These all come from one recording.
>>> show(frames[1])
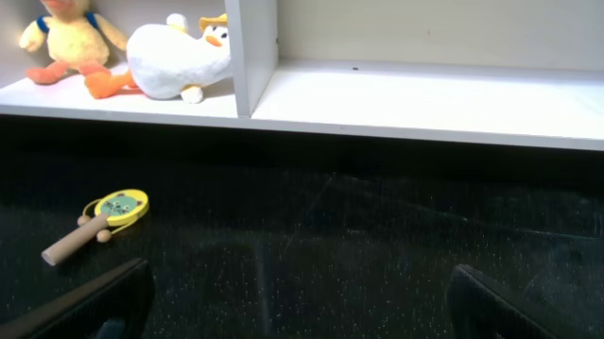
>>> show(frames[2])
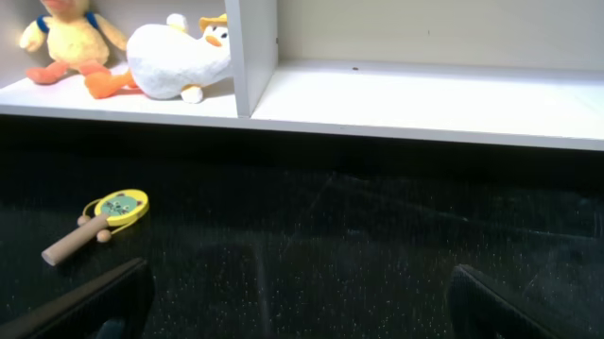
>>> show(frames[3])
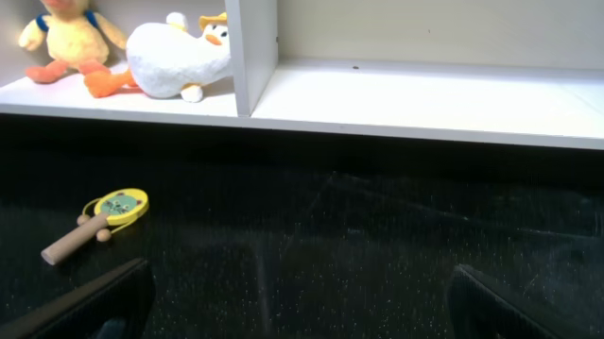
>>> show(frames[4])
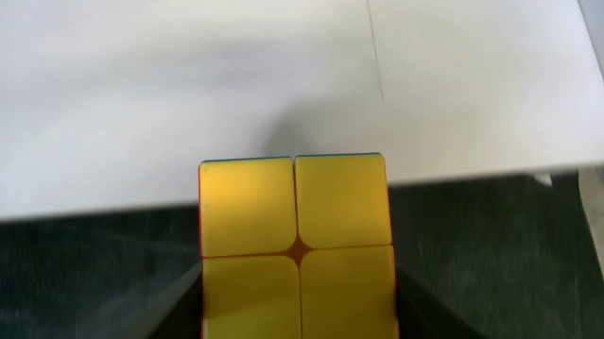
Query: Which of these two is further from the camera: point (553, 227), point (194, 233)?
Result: Probably point (553, 227).
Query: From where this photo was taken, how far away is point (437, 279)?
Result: 26.0 cm or so.
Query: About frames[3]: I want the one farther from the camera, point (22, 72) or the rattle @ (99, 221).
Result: Probably point (22, 72).
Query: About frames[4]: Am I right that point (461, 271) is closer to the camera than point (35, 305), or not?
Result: nope
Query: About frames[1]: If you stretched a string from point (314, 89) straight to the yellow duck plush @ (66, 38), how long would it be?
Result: Somewhere around 30.9 cm.
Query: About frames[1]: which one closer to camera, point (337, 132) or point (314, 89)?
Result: Point (337, 132).
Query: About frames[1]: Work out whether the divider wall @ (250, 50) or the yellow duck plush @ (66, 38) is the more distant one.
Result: The more distant is the yellow duck plush.
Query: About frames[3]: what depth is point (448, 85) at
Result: Looks like 37.9 cm.
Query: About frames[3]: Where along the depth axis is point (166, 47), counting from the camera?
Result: It's roughly 30.6 cm from the lens.
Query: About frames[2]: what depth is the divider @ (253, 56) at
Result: The camera is 31.7 cm from the divider @ (253, 56).
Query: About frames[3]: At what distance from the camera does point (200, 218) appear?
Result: It's 32.0 cm away.
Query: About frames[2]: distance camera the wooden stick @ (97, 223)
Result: The wooden stick @ (97, 223) sits about 29.5 cm away.
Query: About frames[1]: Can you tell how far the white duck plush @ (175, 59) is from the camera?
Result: I'd estimate 30.7 cm.
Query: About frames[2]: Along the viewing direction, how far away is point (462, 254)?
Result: Its depth is about 28.7 cm.
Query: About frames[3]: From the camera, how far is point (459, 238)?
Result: It's roughly 30.1 cm from the lens.
